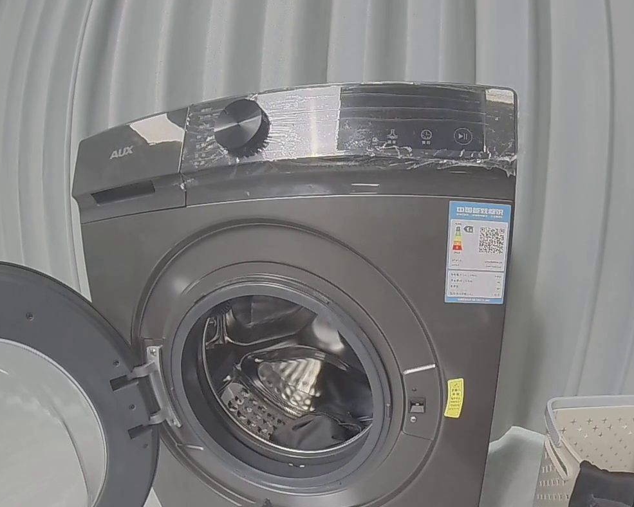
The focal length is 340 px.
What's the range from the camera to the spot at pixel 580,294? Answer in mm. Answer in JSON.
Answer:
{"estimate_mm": 752}
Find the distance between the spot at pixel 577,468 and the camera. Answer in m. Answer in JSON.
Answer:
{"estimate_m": 0.330}
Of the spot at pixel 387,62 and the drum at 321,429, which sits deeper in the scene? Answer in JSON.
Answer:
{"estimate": "spot at pixel 387,62"}
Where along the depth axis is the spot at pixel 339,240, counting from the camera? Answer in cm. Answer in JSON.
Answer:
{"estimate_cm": 38.0}
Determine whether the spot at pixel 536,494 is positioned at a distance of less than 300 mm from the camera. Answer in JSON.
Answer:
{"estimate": false}
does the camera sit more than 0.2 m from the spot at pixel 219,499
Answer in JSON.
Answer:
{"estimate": true}
